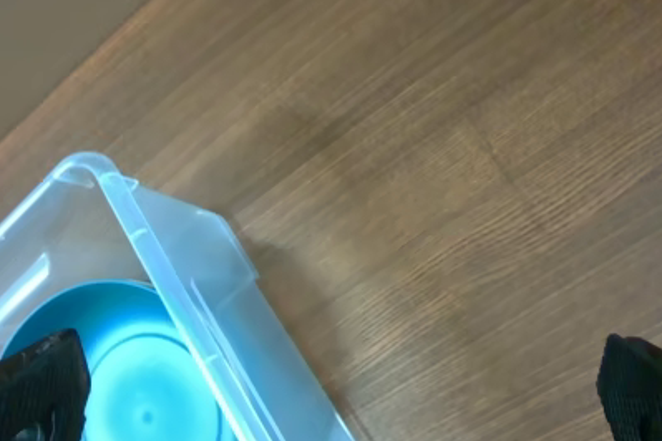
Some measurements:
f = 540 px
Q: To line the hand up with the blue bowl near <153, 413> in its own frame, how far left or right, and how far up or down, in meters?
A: 0.145 meters left and 0.249 meters down
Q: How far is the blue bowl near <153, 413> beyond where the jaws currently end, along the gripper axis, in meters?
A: 0.197 meters
